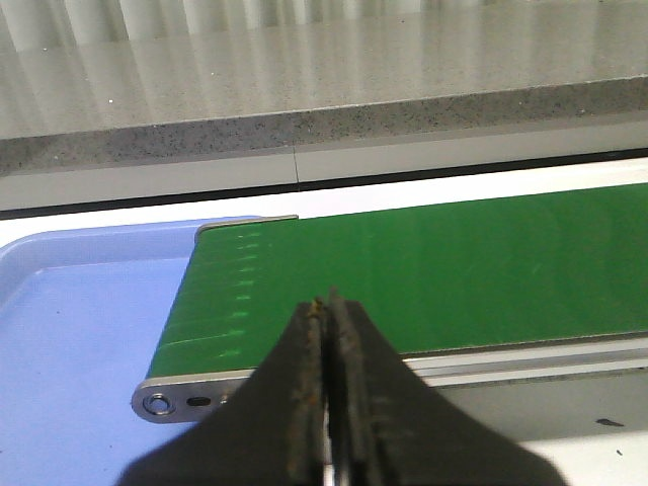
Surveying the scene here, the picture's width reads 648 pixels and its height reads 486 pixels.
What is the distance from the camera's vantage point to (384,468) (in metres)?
0.062

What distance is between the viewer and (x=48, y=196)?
575mm

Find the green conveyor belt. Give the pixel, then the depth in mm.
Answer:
(425,267), 307 mm

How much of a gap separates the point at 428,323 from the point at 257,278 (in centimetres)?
11.3

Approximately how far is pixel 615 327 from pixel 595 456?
7.4cm

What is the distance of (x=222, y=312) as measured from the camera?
0.292 meters

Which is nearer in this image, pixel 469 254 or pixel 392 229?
pixel 469 254

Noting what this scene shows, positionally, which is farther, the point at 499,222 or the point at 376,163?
the point at 376,163

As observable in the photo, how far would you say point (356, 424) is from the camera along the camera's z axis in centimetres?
7.3

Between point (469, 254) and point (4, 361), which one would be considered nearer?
point (469, 254)

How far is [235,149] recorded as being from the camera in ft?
1.797

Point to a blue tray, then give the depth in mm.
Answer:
(71, 335), 386 mm

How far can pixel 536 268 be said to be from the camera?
0.296 m

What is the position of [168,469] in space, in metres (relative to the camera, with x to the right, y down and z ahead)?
(-0.018, 0.029, 0.058)

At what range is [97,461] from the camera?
289 mm

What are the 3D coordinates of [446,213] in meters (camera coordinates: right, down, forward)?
(0.088, -0.005, 0.361)

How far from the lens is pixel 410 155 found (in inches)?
22.07

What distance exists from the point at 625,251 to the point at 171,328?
272 millimetres

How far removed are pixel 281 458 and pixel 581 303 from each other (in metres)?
0.250
